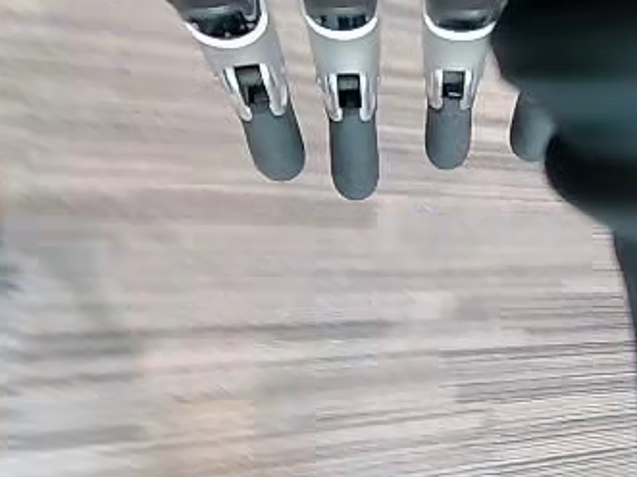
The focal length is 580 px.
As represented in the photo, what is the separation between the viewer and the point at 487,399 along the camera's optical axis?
61.8cm

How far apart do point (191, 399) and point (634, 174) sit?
520 mm

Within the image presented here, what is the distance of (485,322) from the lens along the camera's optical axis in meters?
0.616

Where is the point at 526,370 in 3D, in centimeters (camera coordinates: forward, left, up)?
(63.2, -23.9, -15.0)

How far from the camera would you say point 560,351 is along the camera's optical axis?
0.644 metres

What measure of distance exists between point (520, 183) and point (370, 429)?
0.313m

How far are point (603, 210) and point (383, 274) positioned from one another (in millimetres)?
523

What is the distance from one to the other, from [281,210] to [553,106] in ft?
1.627

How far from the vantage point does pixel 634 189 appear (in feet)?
0.179

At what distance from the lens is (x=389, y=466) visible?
0.587m

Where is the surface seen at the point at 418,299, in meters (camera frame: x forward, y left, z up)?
(0.591, -0.106, -0.063)

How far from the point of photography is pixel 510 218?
622 mm

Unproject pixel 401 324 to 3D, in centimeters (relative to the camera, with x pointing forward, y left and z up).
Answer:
(58.6, -8.7, -8.8)

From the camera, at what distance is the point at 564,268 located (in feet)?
2.106

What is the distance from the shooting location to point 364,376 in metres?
0.576

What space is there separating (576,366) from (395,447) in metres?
0.244

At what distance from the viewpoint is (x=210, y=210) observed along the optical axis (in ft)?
1.750
